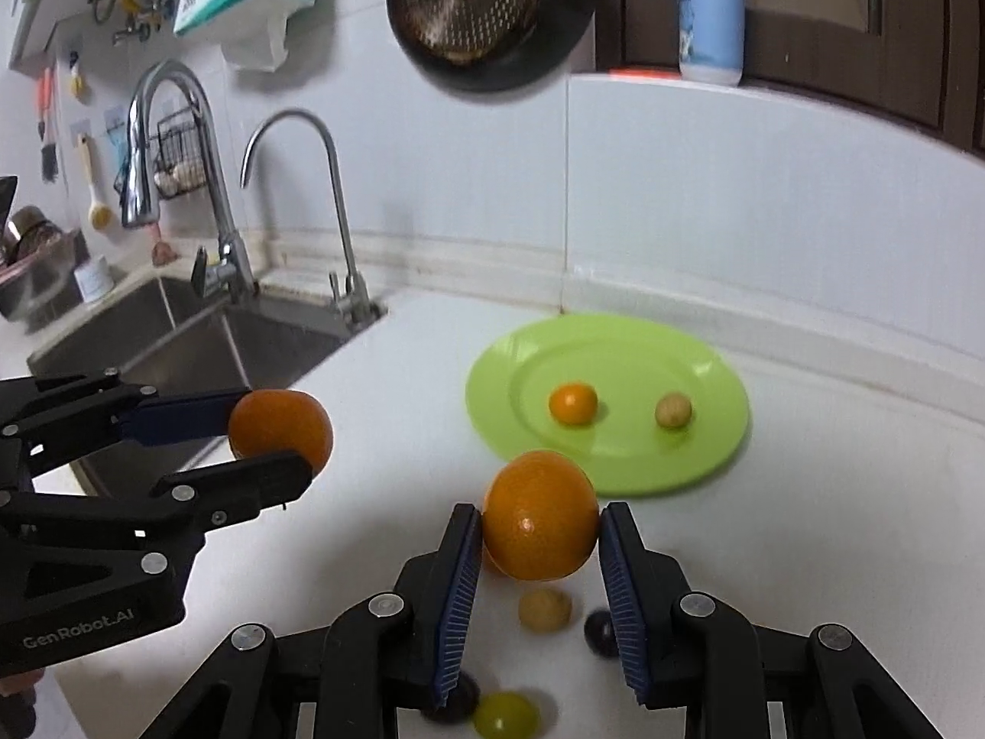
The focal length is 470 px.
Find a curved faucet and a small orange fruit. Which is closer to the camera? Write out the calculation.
Curved faucet: at (338, 198), depth ≈ 42.7 cm
Small orange fruit: at (574, 405), depth ≈ 32.8 cm
Compare the depths: 32.8 < 42.7
Closer: small orange fruit
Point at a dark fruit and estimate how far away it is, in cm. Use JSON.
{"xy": [599, 629], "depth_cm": 20.2}
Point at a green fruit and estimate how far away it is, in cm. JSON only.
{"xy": [507, 721], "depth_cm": 16.4}
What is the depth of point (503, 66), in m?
0.35
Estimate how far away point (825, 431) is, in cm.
33.6
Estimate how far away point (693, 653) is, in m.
0.07
